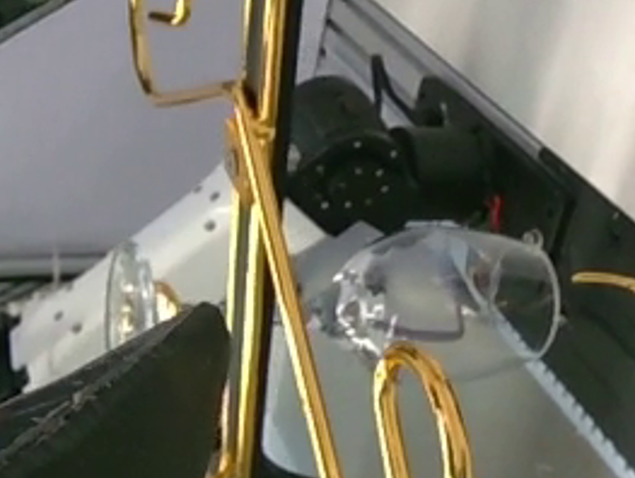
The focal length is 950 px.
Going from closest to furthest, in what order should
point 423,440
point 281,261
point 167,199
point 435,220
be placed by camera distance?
point 281,261 < point 435,220 < point 423,440 < point 167,199

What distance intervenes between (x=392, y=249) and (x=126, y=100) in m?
0.456

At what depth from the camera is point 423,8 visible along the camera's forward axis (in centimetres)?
71.3

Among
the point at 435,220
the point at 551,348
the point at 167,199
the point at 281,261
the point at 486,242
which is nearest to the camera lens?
the point at 281,261

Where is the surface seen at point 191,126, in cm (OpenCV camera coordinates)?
(-11.1, -10.3, 89.4)

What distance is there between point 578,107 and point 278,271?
363mm

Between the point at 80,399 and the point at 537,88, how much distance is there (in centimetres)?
50.8

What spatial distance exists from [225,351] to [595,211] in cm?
40.6

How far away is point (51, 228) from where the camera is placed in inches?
36.16

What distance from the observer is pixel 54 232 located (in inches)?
36.32

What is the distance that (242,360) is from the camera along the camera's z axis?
0.910 feet

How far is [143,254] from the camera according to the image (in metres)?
0.589

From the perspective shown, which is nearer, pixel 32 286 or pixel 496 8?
pixel 496 8

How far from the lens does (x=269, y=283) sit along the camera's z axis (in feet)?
0.857

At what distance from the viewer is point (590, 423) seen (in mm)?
530

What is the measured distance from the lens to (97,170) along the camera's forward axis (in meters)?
0.896

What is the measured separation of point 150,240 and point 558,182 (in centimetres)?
24.6

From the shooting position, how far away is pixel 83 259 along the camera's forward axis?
94.2 centimetres

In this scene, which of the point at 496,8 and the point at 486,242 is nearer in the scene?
the point at 486,242

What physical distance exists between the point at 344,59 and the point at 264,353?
0.600 m

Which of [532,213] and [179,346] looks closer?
[179,346]

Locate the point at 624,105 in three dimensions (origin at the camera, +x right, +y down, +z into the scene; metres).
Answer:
(0.167, -0.073, 0.498)

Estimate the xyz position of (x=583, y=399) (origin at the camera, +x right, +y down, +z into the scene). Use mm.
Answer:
(153, 93, 535)
